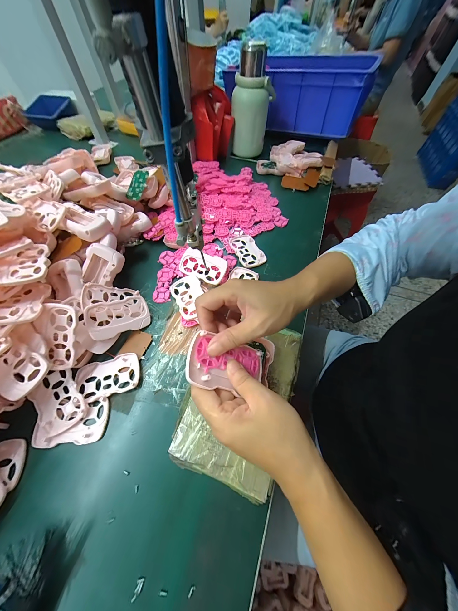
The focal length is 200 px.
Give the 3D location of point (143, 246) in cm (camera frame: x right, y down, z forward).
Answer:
(-18.9, -13.0, 43.8)

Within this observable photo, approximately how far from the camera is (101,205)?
391mm

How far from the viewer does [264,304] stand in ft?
0.64

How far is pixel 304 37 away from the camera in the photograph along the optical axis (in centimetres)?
116.9

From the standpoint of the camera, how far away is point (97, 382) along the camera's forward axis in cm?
28.5

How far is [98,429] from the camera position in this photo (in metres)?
0.26

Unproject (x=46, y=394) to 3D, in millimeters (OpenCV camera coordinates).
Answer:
(-242, 118, 264)

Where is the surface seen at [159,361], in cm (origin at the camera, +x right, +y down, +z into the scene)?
(-10.7, 8.7, 30.6)

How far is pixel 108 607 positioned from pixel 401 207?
2.73 metres

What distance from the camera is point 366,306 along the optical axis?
26.0 centimetres

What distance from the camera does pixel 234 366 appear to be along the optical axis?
20.3cm

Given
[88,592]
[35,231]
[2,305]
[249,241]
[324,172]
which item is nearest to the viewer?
[88,592]

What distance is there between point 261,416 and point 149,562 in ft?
0.69

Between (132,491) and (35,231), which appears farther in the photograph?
(35,231)

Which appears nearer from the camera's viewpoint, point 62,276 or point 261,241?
point 62,276

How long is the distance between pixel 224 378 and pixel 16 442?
0.927 feet

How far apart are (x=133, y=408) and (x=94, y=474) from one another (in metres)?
0.08

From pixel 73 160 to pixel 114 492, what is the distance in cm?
54.2

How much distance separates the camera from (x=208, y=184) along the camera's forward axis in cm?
51.1

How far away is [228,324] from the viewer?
0.764ft

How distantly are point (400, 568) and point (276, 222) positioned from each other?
20.25 inches

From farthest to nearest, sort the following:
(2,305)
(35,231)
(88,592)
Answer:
(35,231), (2,305), (88,592)

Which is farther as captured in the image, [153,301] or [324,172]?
[324,172]
